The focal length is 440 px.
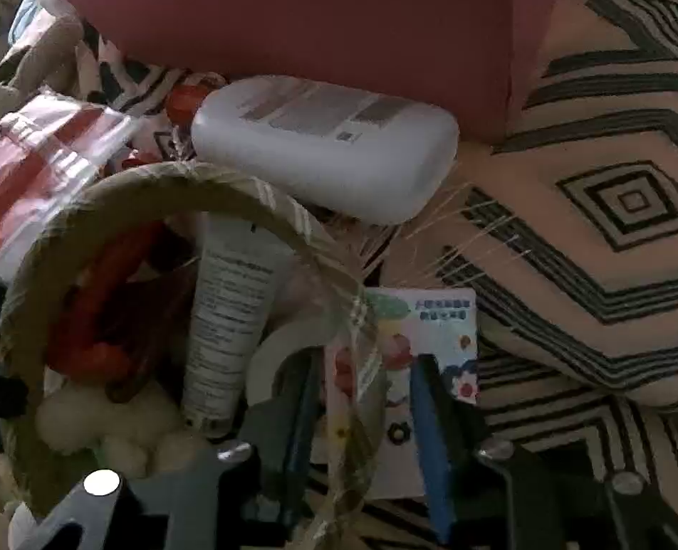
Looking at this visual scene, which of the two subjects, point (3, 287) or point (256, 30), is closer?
point (3, 287)

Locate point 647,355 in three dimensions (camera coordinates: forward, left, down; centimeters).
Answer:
(13.0, -11.2, 3.1)

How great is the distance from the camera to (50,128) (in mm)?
187

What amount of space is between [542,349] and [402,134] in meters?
0.089

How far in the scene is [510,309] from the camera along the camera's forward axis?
5.96 inches

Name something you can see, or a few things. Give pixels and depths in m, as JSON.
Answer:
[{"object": "pink cardboard box", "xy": [307, 18], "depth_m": 0.145}]

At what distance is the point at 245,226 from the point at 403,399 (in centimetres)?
7.9

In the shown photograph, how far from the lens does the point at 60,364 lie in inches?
5.00

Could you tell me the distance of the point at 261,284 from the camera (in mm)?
157

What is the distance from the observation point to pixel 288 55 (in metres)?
0.178

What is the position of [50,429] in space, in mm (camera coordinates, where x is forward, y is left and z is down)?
(120, 99, 54)

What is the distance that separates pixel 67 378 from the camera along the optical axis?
0.429 ft

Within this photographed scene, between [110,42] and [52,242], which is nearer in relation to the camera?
[52,242]

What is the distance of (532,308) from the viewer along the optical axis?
0.149 meters

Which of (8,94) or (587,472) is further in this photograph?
(8,94)

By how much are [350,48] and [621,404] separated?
172 mm

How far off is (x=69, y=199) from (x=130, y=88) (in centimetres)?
13.7

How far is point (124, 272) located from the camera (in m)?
0.153
